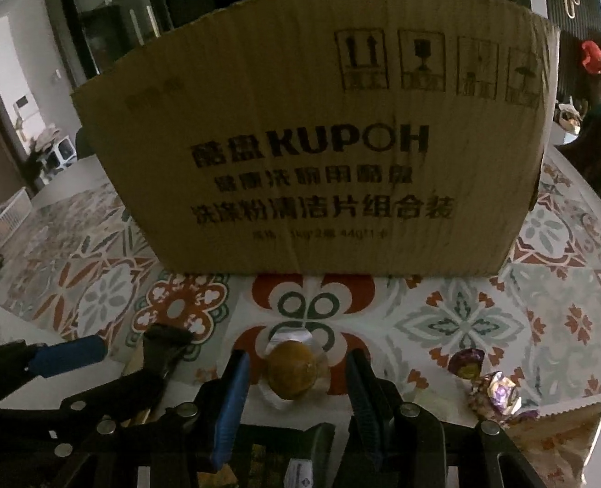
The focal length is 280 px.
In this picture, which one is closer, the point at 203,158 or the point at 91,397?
the point at 91,397

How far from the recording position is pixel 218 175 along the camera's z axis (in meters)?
0.13

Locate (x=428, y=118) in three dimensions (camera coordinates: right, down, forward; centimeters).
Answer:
(4.8, -4.9, 9.3)

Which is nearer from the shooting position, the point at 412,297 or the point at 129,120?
the point at 129,120

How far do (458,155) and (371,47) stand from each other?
0.06 metres

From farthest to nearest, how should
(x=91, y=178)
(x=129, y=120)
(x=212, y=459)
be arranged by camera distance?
(x=91, y=178) > (x=129, y=120) > (x=212, y=459)

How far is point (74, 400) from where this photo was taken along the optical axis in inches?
2.79

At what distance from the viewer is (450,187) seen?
11.2 cm

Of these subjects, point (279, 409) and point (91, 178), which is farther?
point (91, 178)

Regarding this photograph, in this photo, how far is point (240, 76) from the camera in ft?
0.30

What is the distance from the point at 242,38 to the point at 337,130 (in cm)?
5.2

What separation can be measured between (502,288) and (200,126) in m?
0.19

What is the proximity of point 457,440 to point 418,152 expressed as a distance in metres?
0.10

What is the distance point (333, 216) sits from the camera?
13.6 centimetres

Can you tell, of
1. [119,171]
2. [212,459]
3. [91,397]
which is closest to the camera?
[212,459]

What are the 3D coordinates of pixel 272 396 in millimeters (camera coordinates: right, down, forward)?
(-14, 75, 124)

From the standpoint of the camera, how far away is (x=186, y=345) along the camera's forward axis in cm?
15.2

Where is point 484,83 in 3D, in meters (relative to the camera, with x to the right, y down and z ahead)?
(0.067, -0.062, 0.076)

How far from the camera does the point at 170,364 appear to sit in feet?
0.46

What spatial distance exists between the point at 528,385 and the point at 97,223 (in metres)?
0.46

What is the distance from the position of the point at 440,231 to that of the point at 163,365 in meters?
0.17

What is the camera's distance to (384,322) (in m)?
0.14

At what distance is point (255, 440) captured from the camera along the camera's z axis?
0.325ft
